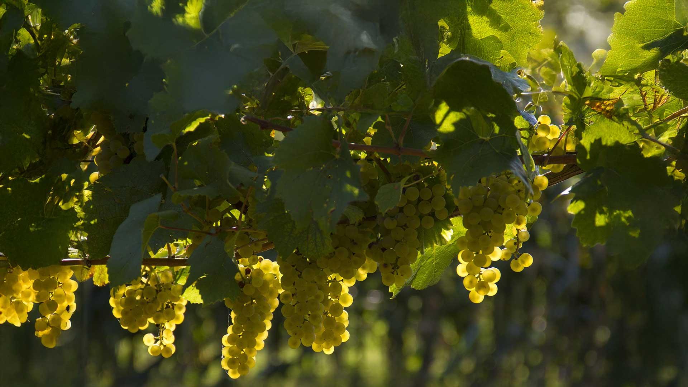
The distance between the camera and the grape cluster at column 491, row 228 comes out to 112 cm.
Along the camera's viewing axis, the grapevine stem at column 401, row 149 is 112 cm out.
Measured from the camera, the spot at pixel column 370, row 107 is 112 cm away.
The camera is separated from the green leaf at column 623, row 200 by 109 cm.
The distance between the camera and the spot at pixel column 137, row 89 comes out to 112 cm.
The spot at pixel column 453, row 151 has a depth from the camera of 108 cm.
Measured in 3D, the distance from the green leaf at column 623, row 200 to the grapevine stem at column 401, row 149 is 25 cm.
